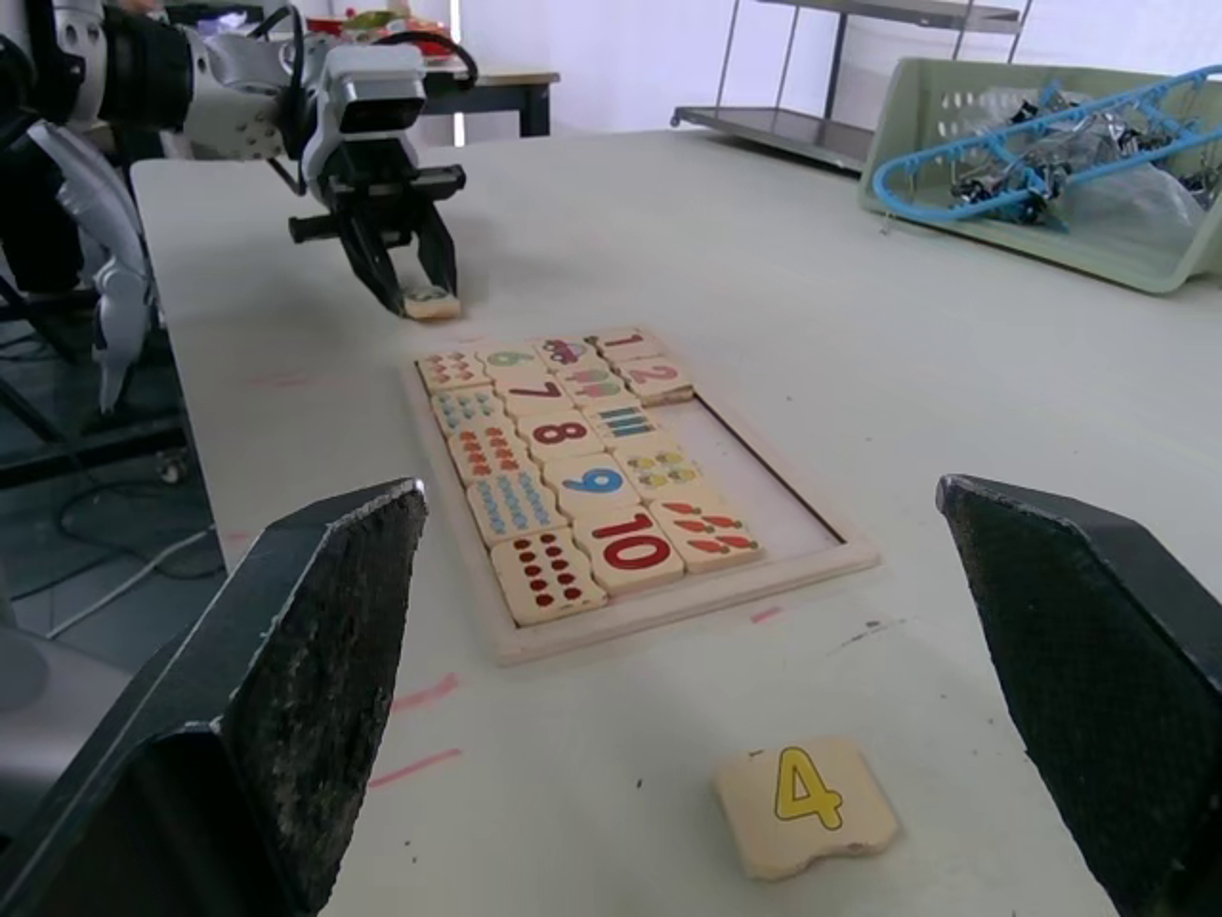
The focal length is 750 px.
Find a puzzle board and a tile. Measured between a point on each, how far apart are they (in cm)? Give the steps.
Puzzle board: pixel (608, 497), depth ≈ 26.1 cm
Tile: pixel (545, 577), depth ≈ 22.5 cm
Offset across the image ≈ 2.9 cm
Depth offset = 26.1 - 22.5 = 3.6 cm
Straight-line distance = sqrt(offset across the image^2 + depth offset^2) = sqrt(2.9^2 + 3.6^2) = 4.6 cm
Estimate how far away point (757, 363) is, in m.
0.362
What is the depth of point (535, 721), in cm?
18.8
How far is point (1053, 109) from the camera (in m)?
0.611
